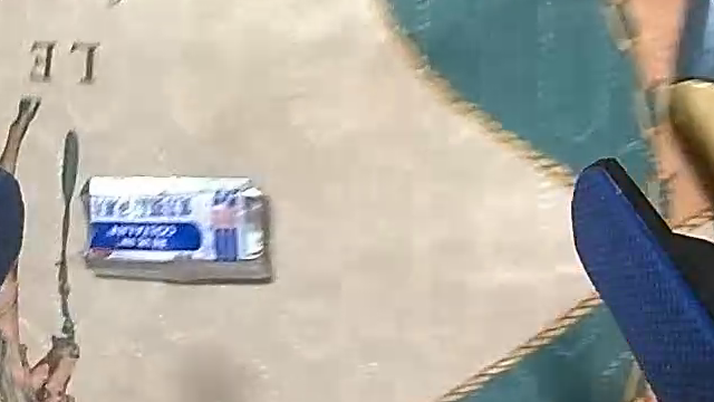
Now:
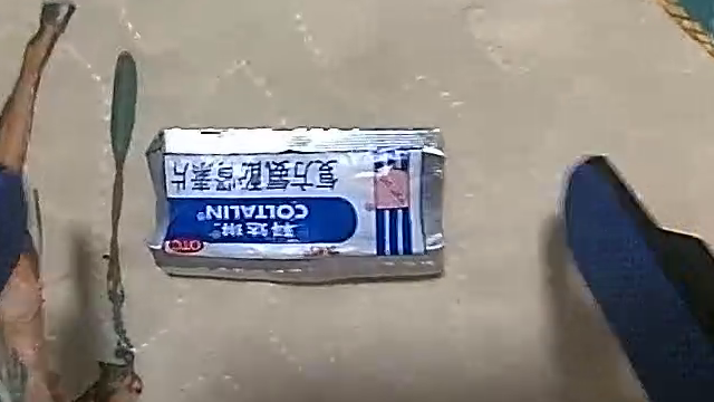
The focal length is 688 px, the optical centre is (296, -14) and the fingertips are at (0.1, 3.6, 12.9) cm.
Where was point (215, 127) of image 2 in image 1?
[119, 175]
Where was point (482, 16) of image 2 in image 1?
[301, 104]
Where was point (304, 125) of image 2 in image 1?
[175, 175]
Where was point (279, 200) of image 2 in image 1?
[157, 223]
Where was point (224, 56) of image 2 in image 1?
[133, 133]
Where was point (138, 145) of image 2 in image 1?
[77, 190]
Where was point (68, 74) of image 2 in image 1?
[36, 145]
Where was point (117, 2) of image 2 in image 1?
[66, 99]
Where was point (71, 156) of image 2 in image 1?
[39, 199]
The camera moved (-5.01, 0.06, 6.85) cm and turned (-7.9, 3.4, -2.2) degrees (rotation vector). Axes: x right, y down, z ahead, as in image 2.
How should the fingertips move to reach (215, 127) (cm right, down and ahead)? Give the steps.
Match in image 1: (119, 175)
Lens distortion: too large to triangulate
Depth ≈ 13.6 cm
Right of the camera = (x − centre x) × depth / focal length = (215 − 296) × 13.6 / 688 = -1.6 cm
Down from the camera = (y − centre y) × depth / focal length = (127 − (-14)) × 13.6 / 688 = 2.8 cm
From the fingertips = (right, down, depth) − fingertips = (-1.6, 2.8, 13.6) − (0.1, 3.6, 12.9) = (-1.7, -0.8, 0.7) cm
Between the fingers? maybe
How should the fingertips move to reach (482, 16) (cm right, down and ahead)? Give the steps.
Match in image 1: (301, 104)
Lens distortion: small
Without the rotation = (301, 104) rotated by (7.9, -3.4, 2.2) degrees = (258, 7)
Parallax in x = 258 − 482 = -224 px
Pixels from centre = 258 − 296 = -38 px
Depth = (focal length × move right − pixels from centre × move ahead) / parallax = (688 × (-5.01) − (-38) × 6.85) / (-224) = (-3446.88 − (-260.3)) / (-224) = -3186.58 / (-224) = 14.2 cm
Right of the camera = (x − centre x) × depth / focal length = (482 − 296) × 14.2 / 688 = 3.8 cm
Down from the camera = (y − centre y) × depth / focal length = (16 − (-14)) × 14.2 / 688 = 0.6 cm
From the fingertips = (right, down, depth) − fingertips = (3.8, 0.6, 14.2) − (0.1, 3.6, 12.9) = (3.7, -3.0, 1.3) cm
Between the fingers? no
